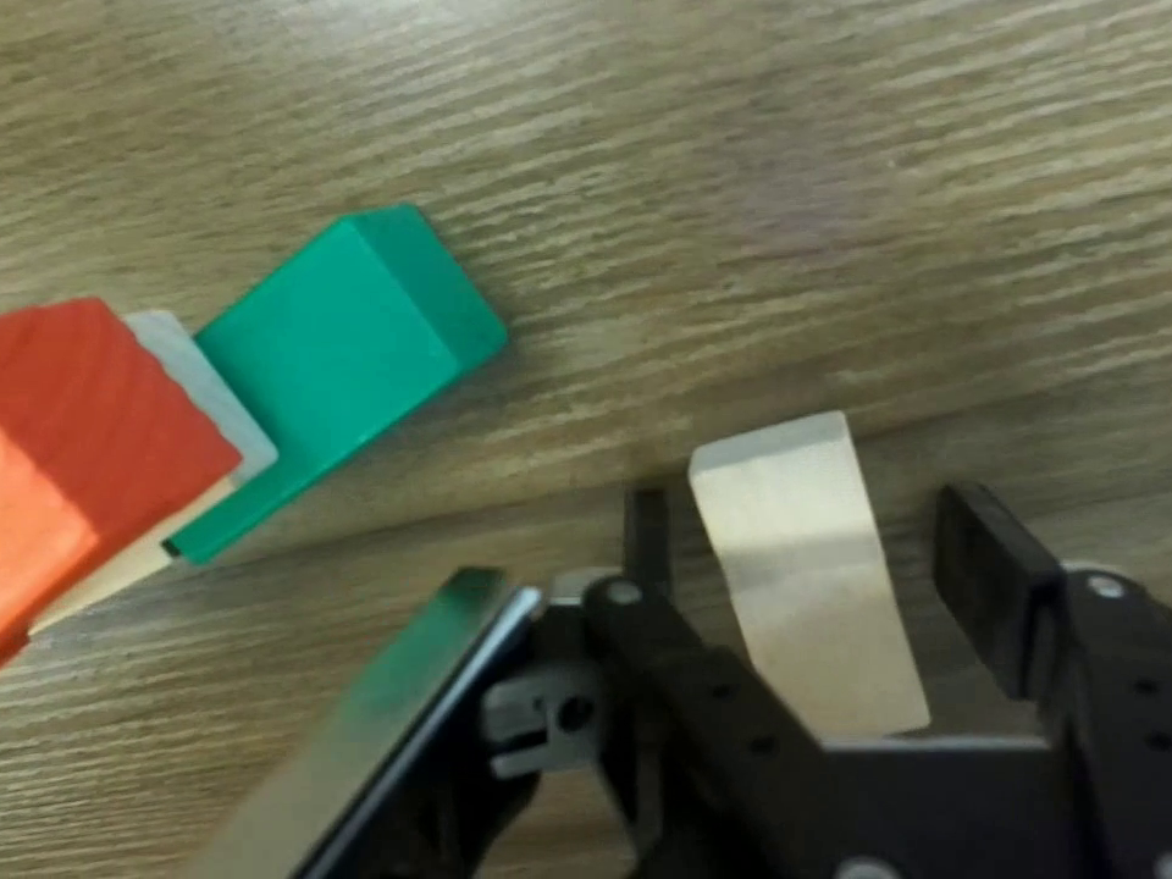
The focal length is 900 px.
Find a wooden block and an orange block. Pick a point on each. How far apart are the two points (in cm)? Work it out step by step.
Wooden block: at (816, 573), depth: about 15.9 cm
Orange block: at (66, 430), depth: about 10.4 cm
Gap in the image plane: about 9.9 cm
Depth gap = 15.9 - 10.4 = 5.5 cm
Straight-line distance = sqrt(gap in the image plane^2 + depth gap^2) = sqrt(9.9^2 + 5.5^2) = 11.3 cm
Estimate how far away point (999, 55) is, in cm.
14.4
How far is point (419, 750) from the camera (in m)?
0.091
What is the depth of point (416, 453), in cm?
17.3
